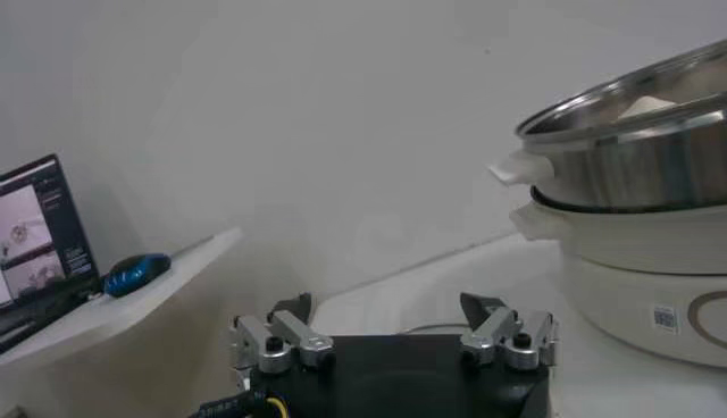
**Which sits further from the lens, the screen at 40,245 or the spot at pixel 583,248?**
the screen at 40,245

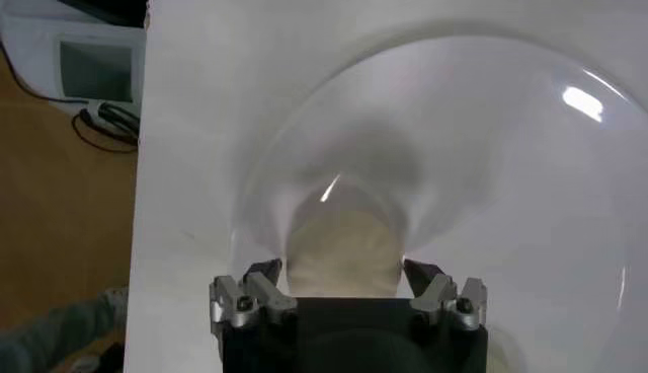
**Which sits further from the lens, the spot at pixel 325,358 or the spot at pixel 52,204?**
the spot at pixel 52,204

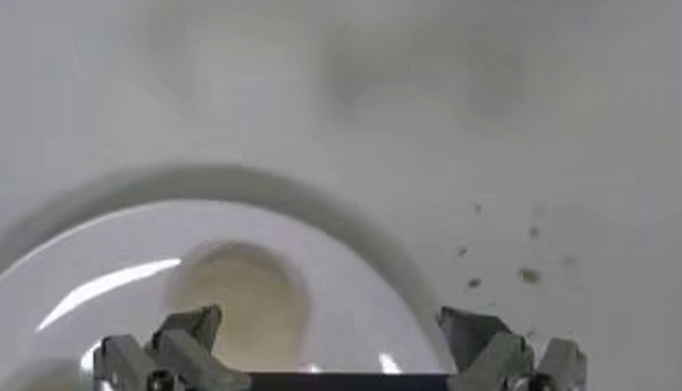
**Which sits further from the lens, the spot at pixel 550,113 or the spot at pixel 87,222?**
the spot at pixel 550,113

